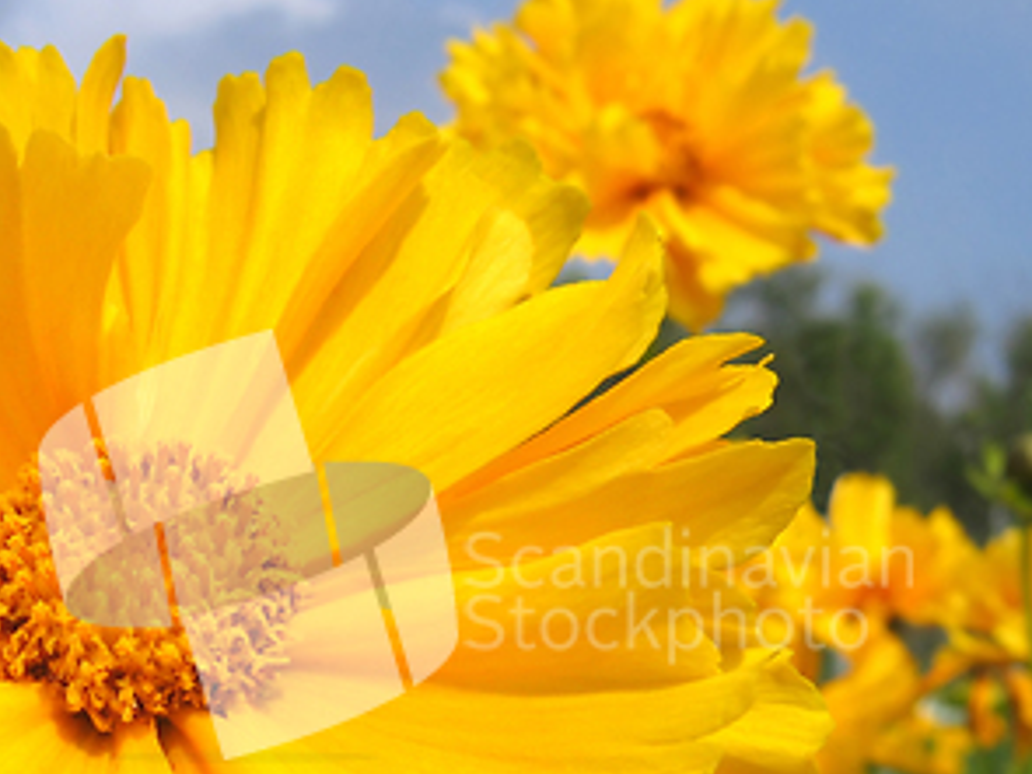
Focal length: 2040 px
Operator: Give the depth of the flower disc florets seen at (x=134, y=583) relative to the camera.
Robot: 97 mm
